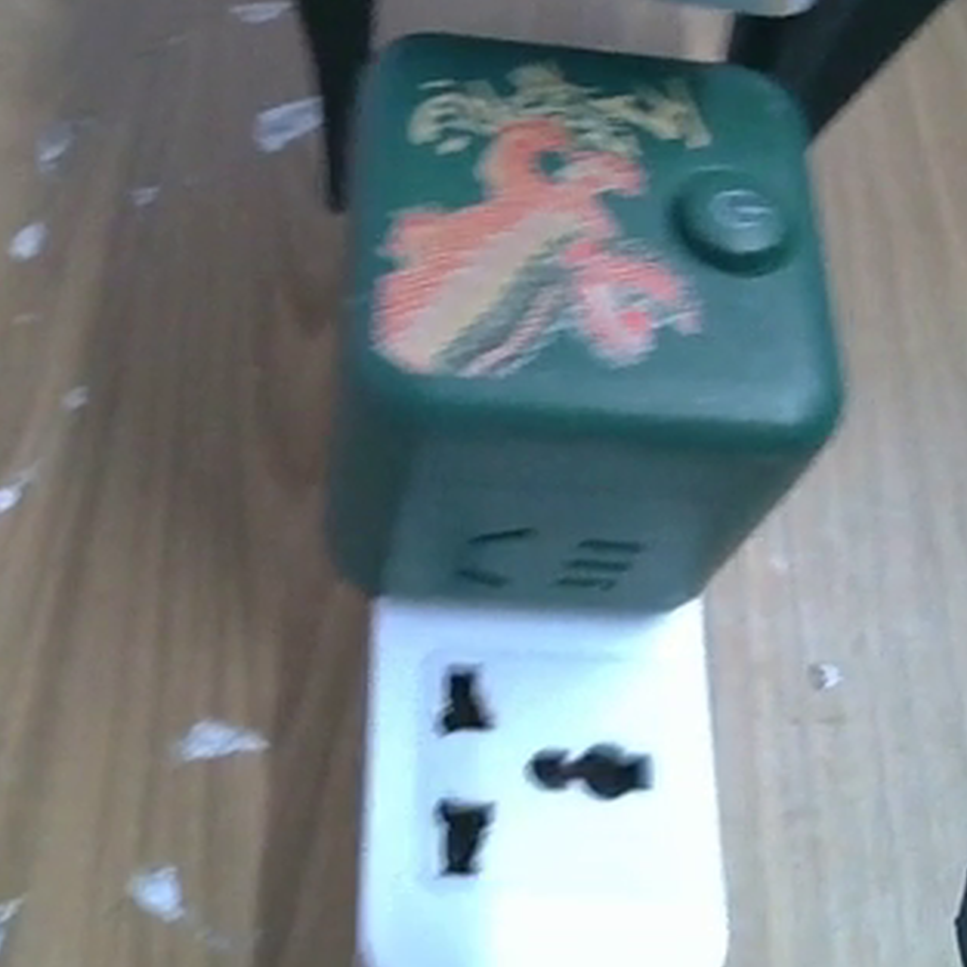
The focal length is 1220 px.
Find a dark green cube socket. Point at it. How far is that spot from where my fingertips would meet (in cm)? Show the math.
Where the fingertips would meet: pixel (434, 883), depth: about 9.5 cm
Dark green cube socket: pixel (591, 359), depth: about 13.0 cm
Ahead = object depth - fingertip depth = 13.0 - 9.5 = 3.5 cm
Right of the fingertips: about 1.7 cm
Down from the fingertips: about -4.4 cm
Total distance = sqrt(ahead^2 + right^2 + down^2) = sqrt(3.5^2 + 1.7^2 + (-4.4)^2) = 5.9 cm
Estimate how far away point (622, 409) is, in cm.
12.9
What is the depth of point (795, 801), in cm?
19.9
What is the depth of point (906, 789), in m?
0.201
